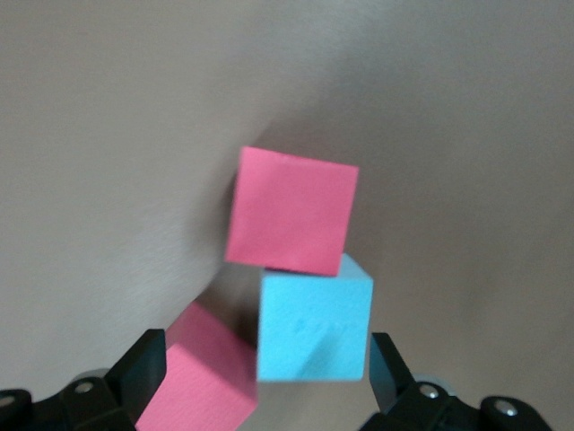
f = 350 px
> How much larger is the depth of point (375, 323) than that of point (276, 179)? (in mm) Return JSON.
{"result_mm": 83}
> camera to point (501, 296) distance pls
(in mm) Return JSON.
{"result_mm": 262}
> Checking: how far is point (362, 129) from point (182, 275)? (in mm) Return JSON.
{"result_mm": 157}
> How far does point (375, 323) sit from point (188, 142)? (in mm) Return JSON.
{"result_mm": 183}
